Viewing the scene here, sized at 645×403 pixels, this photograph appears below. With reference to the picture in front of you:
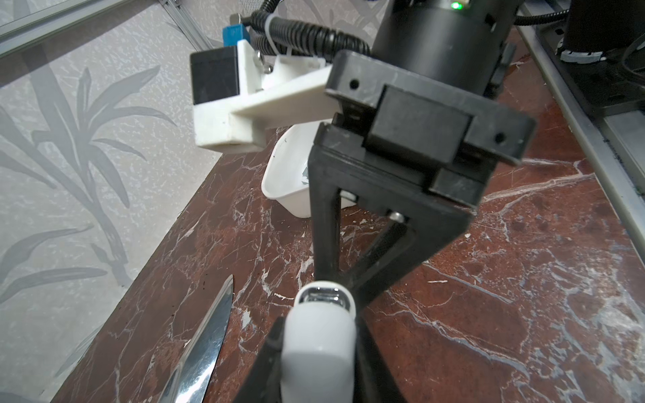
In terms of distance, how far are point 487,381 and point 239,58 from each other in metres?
0.236

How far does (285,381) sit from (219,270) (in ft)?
1.092

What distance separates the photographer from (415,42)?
0.090 m

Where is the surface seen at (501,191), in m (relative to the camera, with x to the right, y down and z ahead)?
(0.175, -0.008, 0.219)

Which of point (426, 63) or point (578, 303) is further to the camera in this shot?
point (578, 303)

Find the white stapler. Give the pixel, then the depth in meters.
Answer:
[317, 335], 0.070 meters

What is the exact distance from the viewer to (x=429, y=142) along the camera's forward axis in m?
0.070

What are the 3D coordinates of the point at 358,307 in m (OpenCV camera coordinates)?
(0.018, 0.050, 0.113)

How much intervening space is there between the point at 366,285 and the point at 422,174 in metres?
0.054

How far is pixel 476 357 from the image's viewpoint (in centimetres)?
16.0

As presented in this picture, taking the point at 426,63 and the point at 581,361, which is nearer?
the point at 426,63

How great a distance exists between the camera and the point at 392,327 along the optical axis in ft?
0.643

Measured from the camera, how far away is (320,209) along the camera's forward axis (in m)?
0.100

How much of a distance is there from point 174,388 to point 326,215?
278 mm

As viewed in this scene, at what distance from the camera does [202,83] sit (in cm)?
11.6

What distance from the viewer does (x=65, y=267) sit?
0.433 m

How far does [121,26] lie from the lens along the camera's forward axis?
547 millimetres

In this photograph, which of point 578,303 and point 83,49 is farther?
point 83,49
